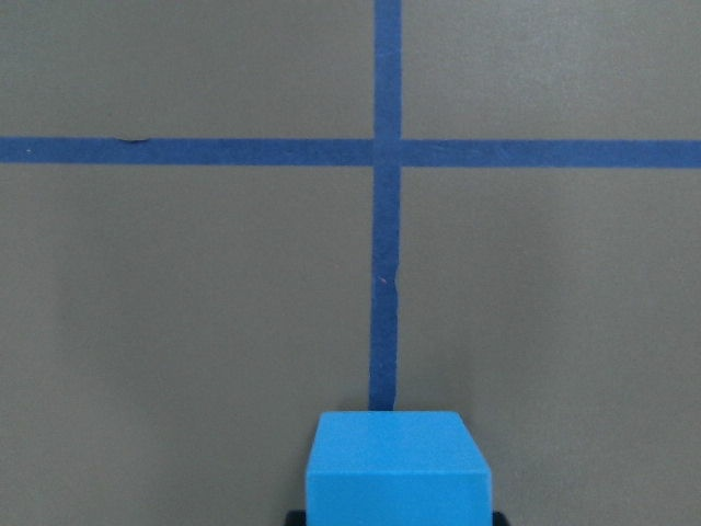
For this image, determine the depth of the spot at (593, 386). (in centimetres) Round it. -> 18 cm
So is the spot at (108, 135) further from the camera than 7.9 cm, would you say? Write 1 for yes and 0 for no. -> 1
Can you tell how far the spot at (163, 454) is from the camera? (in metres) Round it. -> 0.19 m
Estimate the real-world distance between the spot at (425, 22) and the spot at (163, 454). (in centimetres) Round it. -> 19 cm
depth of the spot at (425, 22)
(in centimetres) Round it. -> 19 cm
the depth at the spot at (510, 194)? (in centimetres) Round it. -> 18 cm
